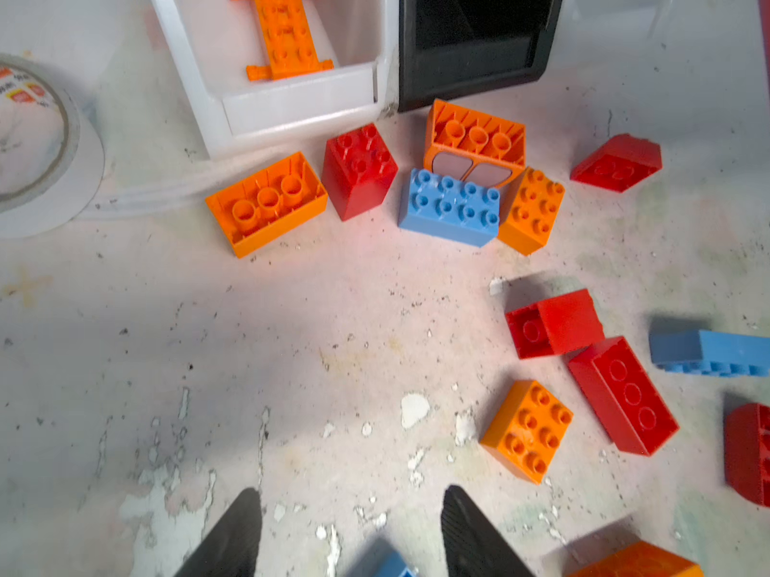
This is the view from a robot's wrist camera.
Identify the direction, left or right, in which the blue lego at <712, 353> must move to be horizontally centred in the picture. left
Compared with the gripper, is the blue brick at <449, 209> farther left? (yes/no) No.
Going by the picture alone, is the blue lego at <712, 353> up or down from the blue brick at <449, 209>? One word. down
